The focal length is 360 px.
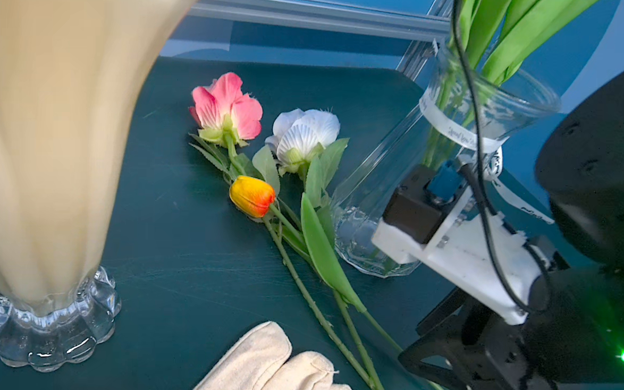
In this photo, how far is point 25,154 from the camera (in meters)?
0.10

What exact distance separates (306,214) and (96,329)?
192 mm

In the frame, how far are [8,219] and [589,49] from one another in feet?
2.49

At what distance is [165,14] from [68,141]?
0.152ft

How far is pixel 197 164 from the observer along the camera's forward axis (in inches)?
14.47

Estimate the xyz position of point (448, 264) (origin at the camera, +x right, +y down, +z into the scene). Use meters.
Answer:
(0.073, 0.038, 0.217)

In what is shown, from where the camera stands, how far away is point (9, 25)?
73mm

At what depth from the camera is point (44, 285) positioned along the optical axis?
147mm

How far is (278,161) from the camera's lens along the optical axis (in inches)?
16.43

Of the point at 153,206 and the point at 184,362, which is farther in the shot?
the point at 153,206

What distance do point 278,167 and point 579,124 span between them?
11.10 inches

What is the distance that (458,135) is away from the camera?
0.30 meters

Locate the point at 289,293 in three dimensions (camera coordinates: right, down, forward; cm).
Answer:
(-2.0, 8.2, 30.9)

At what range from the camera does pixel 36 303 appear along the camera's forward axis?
15.8cm

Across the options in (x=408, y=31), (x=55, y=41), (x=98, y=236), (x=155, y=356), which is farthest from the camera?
(x=408, y=31)

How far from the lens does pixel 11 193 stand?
101 millimetres

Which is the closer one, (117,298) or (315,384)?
(117,298)

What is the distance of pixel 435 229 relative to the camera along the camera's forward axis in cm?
22.0

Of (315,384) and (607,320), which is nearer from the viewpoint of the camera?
(607,320)

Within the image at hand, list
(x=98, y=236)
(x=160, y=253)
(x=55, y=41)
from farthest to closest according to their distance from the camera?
(x=160, y=253)
(x=98, y=236)
(x=55, y=41)

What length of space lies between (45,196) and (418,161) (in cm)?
26.9

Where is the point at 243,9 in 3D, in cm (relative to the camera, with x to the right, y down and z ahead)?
(-9.7, -22.9, 51.6)

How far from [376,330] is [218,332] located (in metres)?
0.14
